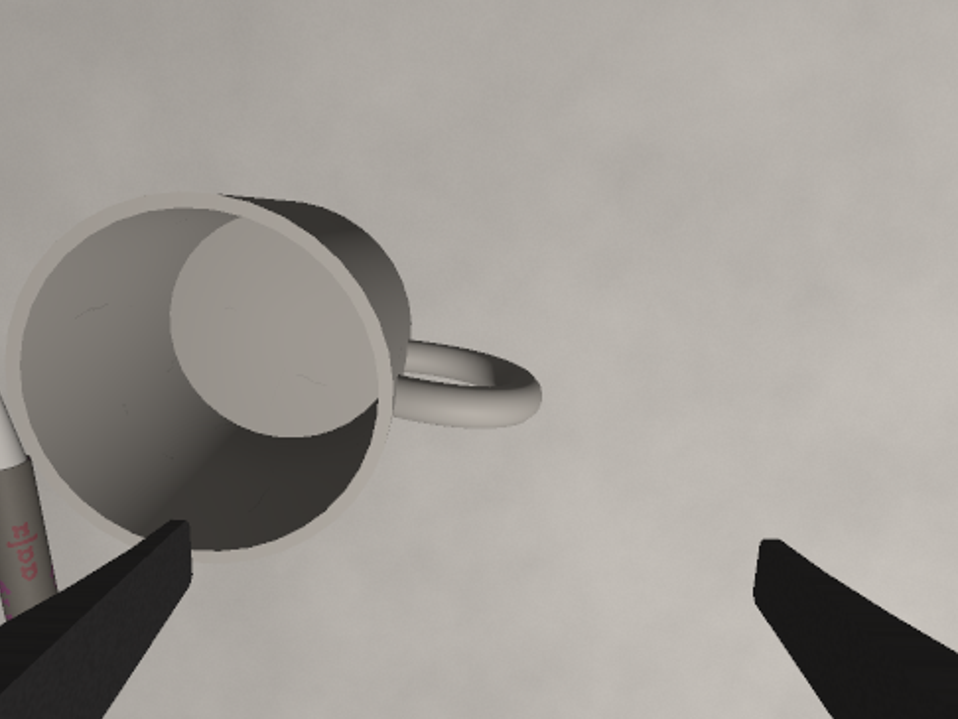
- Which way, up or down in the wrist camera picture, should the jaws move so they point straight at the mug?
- Up
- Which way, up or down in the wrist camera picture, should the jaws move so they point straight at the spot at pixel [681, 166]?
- Up
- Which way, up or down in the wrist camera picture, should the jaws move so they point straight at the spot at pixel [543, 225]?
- Up
